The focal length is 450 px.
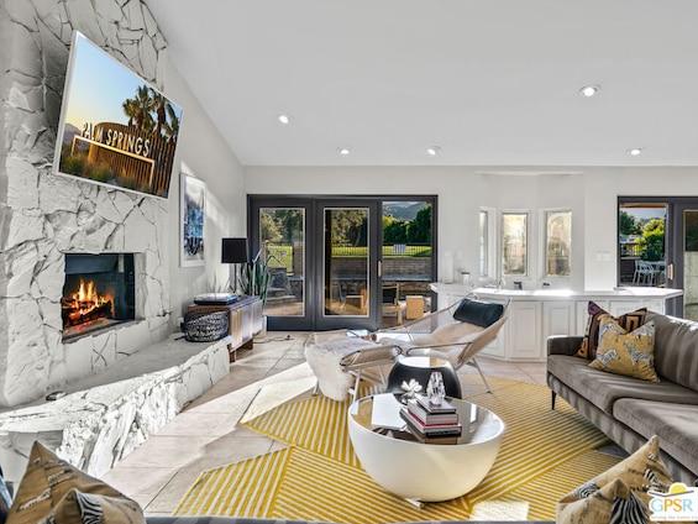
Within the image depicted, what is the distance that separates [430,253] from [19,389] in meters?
5.07

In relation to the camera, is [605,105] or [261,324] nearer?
[605,105]

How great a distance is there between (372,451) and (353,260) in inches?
182

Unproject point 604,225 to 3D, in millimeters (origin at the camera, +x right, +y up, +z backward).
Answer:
(3475, 494, -5927)

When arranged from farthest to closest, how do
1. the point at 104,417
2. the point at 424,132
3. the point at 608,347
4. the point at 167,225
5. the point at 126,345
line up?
the point at 424,132, the point at 167,225, the point at 126,345, the point at 608,347, the point at 104,417

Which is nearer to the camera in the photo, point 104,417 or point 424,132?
point 104,417

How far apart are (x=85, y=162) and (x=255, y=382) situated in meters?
2.36

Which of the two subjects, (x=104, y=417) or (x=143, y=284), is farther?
(x=143, y=284)

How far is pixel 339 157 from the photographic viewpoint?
621 cm

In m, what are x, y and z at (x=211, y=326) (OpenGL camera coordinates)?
(-1.31, -0.62, -4.31)

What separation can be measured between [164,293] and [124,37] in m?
2.19

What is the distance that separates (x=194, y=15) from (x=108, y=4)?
65 centimetres

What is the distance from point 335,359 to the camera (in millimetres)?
3654

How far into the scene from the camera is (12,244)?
260cm

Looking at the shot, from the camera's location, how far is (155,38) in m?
4.08

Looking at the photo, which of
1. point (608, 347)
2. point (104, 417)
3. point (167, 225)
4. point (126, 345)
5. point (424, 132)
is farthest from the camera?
point (424, 132)

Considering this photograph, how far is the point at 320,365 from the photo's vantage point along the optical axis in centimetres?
373

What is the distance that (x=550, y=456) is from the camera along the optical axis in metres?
2.70

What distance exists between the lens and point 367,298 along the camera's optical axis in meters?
6.67

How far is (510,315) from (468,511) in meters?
3.22

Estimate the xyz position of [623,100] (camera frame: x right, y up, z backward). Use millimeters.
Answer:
(2756, 1618, -4377)

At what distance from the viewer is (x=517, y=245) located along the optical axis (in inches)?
255

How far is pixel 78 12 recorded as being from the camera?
10.2 ft
